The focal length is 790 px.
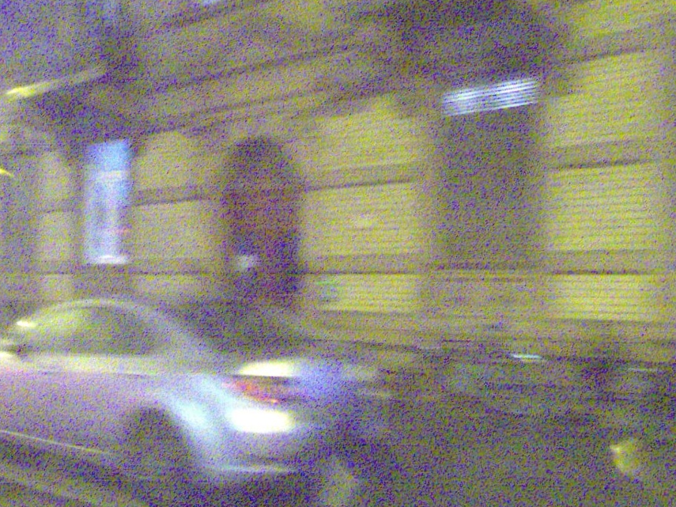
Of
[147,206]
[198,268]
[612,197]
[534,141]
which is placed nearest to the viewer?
[612,197]

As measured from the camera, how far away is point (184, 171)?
38.1 feet

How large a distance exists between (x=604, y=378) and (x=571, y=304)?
0.79 meters

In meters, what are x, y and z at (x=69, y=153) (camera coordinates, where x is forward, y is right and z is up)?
(13.08, -4.62, 1.67)

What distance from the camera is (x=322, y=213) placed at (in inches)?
404

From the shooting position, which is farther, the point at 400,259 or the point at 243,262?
the point at 243,262

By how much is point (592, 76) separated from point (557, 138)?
26.4 inches

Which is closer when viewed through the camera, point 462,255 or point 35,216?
point 462,255

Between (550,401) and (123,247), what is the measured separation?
7.37m

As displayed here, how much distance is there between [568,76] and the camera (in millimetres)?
8611

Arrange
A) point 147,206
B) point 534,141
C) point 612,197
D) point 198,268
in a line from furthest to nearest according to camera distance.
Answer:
point 147,206 > point 198,268 > point 534,141 > point 612,197

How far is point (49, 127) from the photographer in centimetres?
1280

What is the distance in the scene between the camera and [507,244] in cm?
911

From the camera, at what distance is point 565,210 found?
28.3ft

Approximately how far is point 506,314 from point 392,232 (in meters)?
1.66

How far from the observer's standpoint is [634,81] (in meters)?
8.32

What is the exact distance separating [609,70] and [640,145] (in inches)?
31.7

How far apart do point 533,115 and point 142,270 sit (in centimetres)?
615

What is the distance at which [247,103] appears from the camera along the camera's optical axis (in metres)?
10.9

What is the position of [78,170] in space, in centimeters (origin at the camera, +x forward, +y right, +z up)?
(1298, -441, 138)

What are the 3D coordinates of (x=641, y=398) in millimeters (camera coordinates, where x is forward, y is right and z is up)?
(8125, 2875, -1358)

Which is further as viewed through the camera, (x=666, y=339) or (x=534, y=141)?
(x=534, y=141)

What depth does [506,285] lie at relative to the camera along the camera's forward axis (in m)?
8.99
